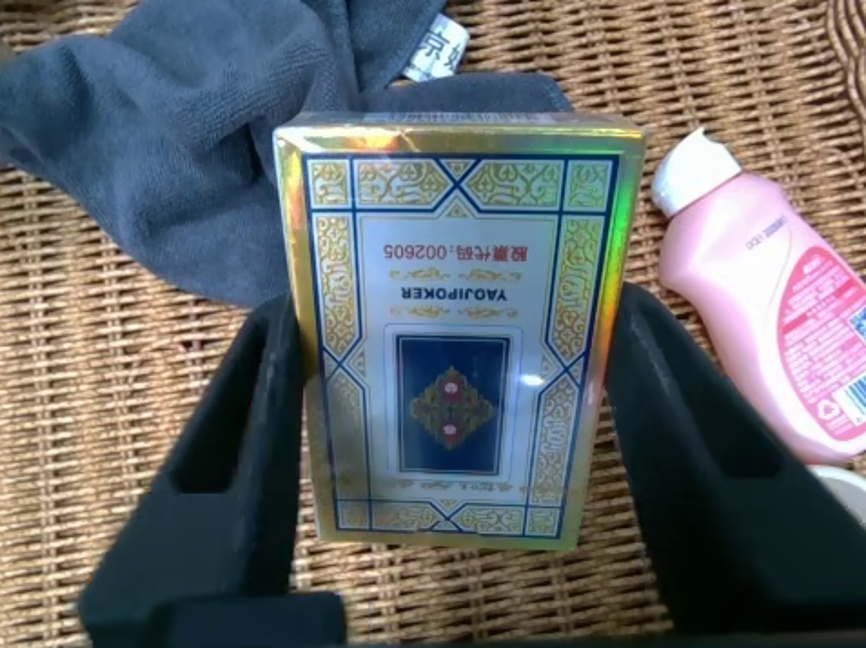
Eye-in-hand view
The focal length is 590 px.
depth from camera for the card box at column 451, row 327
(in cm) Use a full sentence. From the viewpoint of this photo, the card box at column 451, row 327 is 11.5 cm away.
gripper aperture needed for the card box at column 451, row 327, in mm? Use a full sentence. For the card box at column 451, row 327, the width is 61 mm.
